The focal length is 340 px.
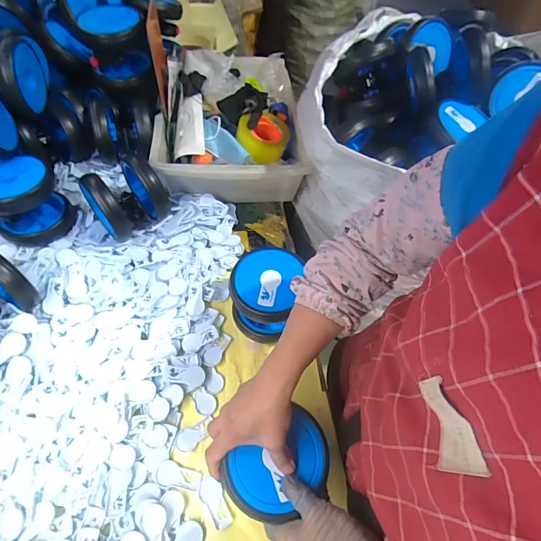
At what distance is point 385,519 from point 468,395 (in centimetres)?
16.6

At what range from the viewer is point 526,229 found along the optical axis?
195mm

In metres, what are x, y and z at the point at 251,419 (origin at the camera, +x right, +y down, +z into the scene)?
(-0.021, 0.165, 0.380)

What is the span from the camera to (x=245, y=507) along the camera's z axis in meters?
0.393

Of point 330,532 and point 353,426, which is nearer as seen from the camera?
point 330,532

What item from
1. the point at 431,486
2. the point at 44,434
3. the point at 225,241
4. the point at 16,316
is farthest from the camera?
the point at 225,241

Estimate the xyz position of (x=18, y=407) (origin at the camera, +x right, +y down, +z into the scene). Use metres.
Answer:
(-0.374, 0.203, 0.510)

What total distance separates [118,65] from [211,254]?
444 mm

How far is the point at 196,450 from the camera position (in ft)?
1.694

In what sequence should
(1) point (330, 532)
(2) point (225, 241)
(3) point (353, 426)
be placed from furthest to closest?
(2) point (225, 241) → (3) point (353, 426) → (1) point (330, 532)

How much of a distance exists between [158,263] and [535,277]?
59.7 centimetres

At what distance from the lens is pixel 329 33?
1788mm

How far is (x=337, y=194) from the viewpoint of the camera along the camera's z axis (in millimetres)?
666

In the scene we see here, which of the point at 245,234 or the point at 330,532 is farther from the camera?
the point at 245,234

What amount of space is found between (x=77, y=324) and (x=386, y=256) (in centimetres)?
51.0

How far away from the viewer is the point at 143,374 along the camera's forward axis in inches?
21.50

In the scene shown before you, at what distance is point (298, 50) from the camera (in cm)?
186.9

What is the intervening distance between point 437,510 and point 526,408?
11.3 centimetres

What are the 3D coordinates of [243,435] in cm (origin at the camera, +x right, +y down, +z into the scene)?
(-3.1, 18.5, 38.5)

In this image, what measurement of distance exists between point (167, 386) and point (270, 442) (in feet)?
0.768

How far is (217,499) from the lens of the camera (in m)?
0.484

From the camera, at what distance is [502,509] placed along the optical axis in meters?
0.197

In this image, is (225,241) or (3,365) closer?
(3,365)
